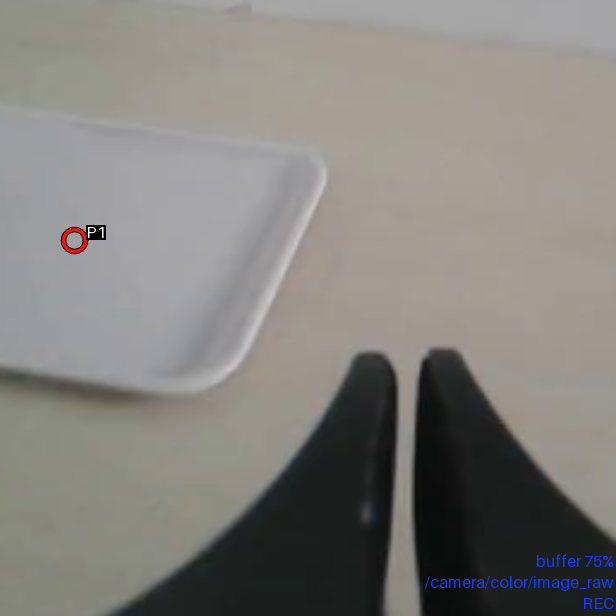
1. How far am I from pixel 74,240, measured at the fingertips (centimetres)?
36.5 centimeters
